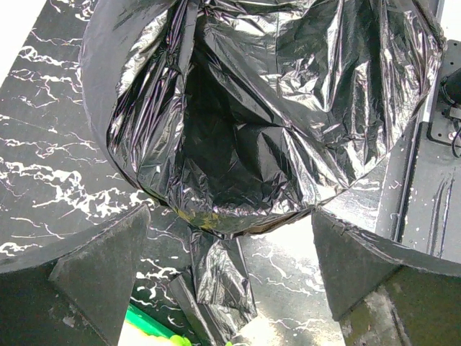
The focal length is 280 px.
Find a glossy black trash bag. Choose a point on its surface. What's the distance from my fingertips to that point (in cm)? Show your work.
Where the fingertips would meet: pixel (227, 212), depth ≈ 14.9 cm
Glossy black trash bag: pixel (242, 111), depth ≈ 20.1 cm
Ahead = object depth - fingertip depth = 20.1 - 14.9 = 5.2 cm
Right of the fingertips ≈ 1.0 cm
Down from the fingertips ≈ -6.5 cm
Distance = √(ahead² + right² + down²) = √(5.2² + 1.0² + (-6.5)²) = 8.4 cm
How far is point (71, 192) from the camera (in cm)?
46.7
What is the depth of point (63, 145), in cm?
48.6
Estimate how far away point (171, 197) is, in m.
0.184
